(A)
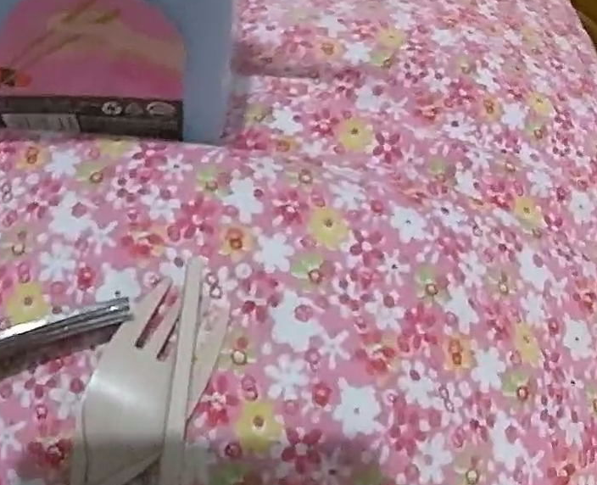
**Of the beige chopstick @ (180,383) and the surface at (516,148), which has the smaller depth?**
beige chopstick @ (180,383)

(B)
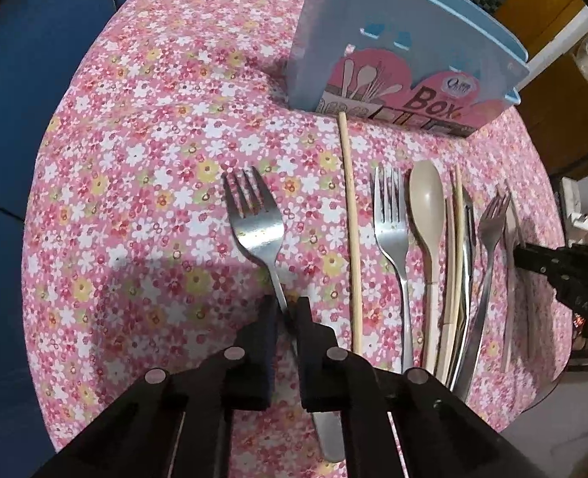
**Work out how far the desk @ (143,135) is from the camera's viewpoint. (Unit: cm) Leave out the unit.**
13.0

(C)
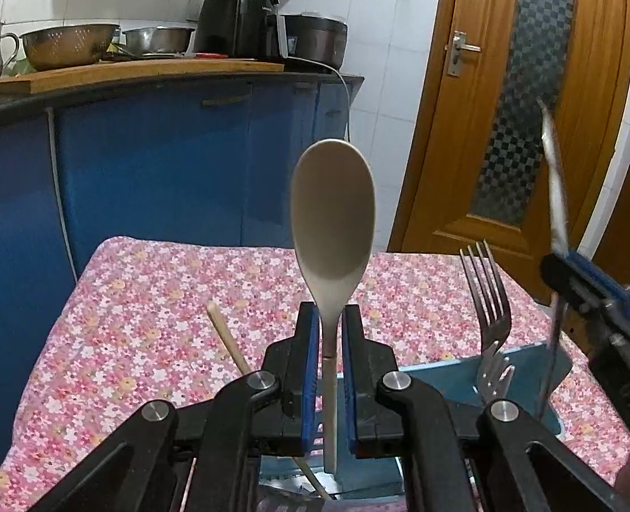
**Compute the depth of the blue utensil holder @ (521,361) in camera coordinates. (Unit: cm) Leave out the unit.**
18.4

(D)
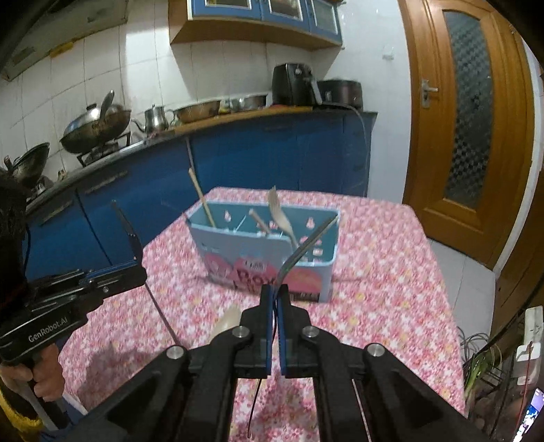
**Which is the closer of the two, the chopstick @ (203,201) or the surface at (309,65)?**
chopstick @ (203,201)

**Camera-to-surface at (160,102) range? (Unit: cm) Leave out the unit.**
86.2

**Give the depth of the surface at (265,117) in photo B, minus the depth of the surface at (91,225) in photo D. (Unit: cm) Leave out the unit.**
-31.6

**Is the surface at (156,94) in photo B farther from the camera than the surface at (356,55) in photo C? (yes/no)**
no

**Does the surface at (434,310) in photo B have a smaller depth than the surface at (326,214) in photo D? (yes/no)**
yes

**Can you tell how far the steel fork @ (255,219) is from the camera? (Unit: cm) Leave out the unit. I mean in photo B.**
12.9

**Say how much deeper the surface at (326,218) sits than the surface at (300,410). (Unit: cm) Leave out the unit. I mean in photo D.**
11.7

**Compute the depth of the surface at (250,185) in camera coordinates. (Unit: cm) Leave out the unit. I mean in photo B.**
13.6

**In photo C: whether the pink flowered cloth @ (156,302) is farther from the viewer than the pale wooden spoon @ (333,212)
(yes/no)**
yes

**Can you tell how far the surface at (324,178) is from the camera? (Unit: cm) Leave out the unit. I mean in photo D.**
111.3

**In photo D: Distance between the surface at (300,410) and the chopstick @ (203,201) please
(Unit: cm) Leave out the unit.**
29.4

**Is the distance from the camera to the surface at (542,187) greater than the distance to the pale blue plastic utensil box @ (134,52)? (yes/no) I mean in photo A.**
yes

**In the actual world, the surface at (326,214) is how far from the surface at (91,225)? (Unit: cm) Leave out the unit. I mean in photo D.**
64.1

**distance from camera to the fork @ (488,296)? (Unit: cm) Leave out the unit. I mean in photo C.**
15.8

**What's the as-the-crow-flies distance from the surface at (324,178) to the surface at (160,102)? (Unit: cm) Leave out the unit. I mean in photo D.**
97.4

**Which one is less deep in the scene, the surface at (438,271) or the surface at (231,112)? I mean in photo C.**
surface at (438,271)

